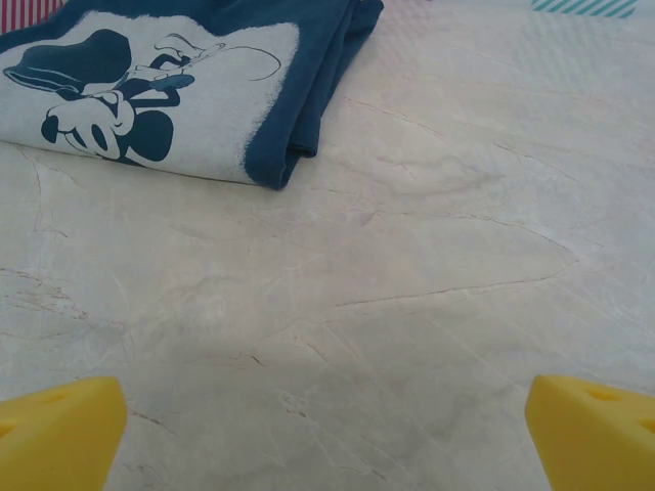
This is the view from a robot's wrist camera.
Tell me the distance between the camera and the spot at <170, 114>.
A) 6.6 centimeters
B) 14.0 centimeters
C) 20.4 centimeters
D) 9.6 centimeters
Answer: C)
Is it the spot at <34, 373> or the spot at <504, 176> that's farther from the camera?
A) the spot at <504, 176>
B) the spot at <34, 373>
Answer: A)
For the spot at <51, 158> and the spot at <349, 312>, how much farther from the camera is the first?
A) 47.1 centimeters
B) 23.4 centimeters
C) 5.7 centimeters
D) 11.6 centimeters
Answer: C)
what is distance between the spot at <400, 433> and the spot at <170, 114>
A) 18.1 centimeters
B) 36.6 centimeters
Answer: A)
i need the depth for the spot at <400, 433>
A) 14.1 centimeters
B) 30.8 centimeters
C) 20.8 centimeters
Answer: A)
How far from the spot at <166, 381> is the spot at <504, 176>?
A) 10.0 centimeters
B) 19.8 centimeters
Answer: B)
